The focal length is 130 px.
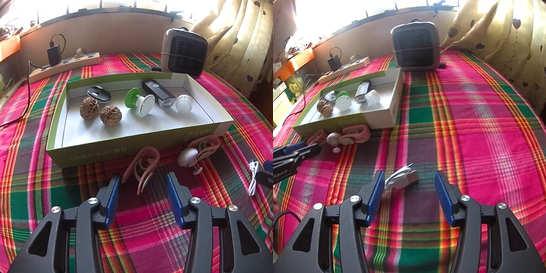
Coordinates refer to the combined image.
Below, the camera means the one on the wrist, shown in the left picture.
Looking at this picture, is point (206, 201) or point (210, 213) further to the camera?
point (206, 201)

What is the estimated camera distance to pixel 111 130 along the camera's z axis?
0.547 ft

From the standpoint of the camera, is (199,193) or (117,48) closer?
(199,193)

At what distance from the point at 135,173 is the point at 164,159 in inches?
1.65

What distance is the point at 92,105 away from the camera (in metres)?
0.164

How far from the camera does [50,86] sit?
0.850 ft

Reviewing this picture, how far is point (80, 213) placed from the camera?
0.063 meters

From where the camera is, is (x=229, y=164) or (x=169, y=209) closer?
(x=169, y=209)

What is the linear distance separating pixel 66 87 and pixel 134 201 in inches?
7.99

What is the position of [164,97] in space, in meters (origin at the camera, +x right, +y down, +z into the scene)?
(0.041, -0.060, 0.188)

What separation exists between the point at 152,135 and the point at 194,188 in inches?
2.90

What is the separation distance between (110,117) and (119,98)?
72 mm

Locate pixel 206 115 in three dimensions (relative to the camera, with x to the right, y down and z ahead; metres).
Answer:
(0.123, -0.039, 0.204)

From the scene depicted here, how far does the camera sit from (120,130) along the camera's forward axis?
167 millimetres

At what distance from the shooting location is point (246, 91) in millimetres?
609

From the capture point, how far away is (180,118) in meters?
0.192

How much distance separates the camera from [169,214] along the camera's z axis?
0.105 meters
